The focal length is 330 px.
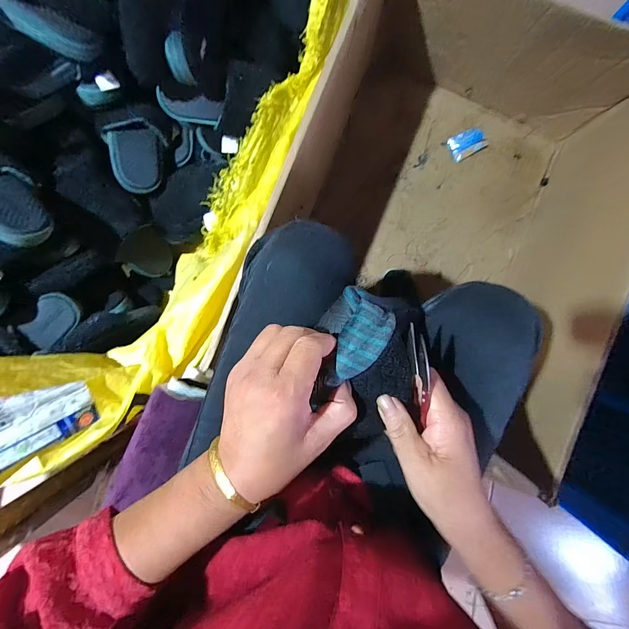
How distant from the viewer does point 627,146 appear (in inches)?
21.64

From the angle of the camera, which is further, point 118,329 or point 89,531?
point 118,329

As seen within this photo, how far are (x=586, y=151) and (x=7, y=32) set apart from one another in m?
0.95

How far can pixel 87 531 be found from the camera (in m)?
0.23

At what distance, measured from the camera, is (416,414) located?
247mm

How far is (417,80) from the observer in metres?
0.71

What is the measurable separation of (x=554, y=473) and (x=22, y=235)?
31.30 inches

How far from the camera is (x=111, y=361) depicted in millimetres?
545

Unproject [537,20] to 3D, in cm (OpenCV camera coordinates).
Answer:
(32.8, -43.1, 47.9)

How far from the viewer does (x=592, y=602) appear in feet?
3.90

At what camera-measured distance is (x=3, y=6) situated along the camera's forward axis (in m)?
0.38

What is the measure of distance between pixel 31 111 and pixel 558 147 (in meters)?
0.98

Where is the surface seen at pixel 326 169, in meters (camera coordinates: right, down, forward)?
(0.026, -0.315, 0.708)

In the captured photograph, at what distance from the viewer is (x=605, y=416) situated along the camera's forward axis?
49.8 centimetres

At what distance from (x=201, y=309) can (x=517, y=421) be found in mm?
522

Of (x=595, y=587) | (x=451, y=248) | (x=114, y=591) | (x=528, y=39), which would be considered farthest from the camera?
(x=595, y=587)

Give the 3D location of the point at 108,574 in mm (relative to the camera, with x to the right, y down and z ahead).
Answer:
(-129, 163, 205)

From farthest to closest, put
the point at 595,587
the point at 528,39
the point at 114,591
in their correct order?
the point at 595,587 → the point at 528,39 → the point at 114,591

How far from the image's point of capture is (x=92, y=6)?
1.311ft

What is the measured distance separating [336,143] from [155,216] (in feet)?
1.33

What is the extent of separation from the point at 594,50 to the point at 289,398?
71.5 centimetres

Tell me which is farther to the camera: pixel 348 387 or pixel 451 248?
pixel 451 248

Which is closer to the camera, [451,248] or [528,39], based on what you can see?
[528,39]
